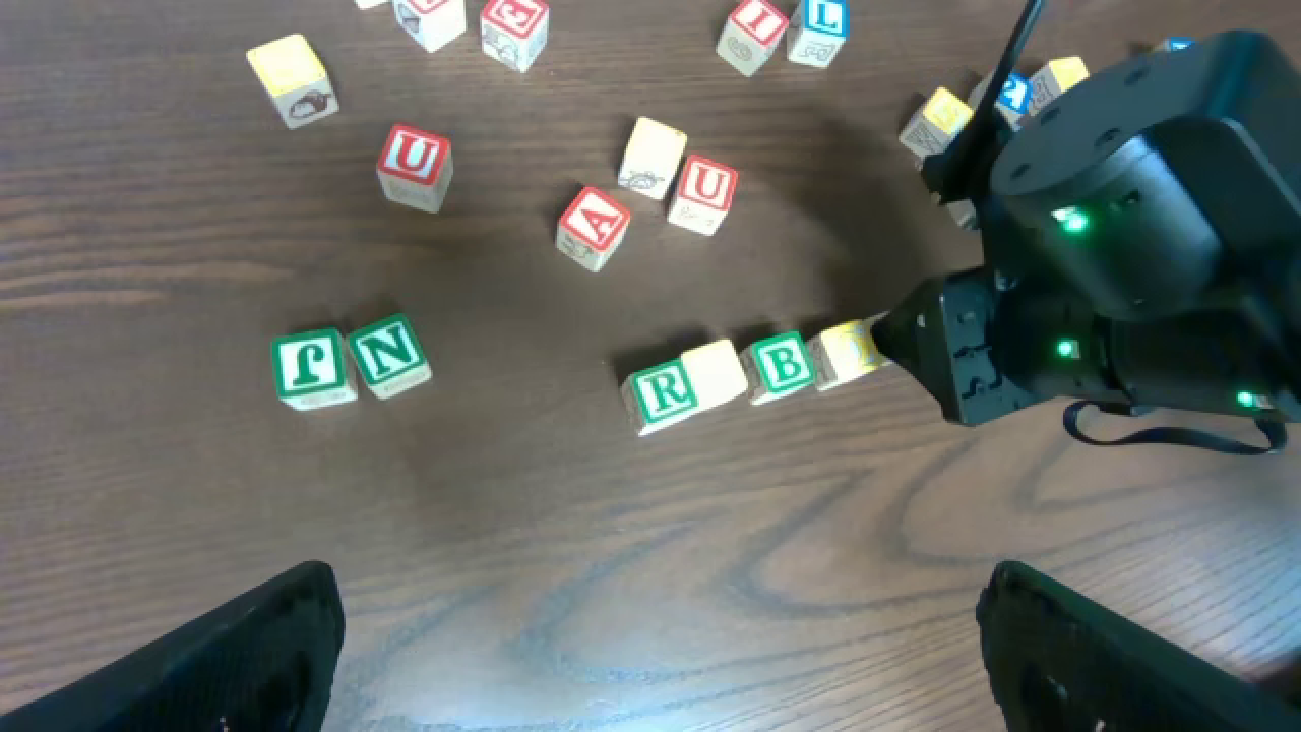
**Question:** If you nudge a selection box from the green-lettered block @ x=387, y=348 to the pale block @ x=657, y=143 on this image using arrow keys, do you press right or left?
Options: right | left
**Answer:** right

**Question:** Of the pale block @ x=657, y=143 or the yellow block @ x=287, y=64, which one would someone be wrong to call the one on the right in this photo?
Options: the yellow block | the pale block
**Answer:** the yellow block

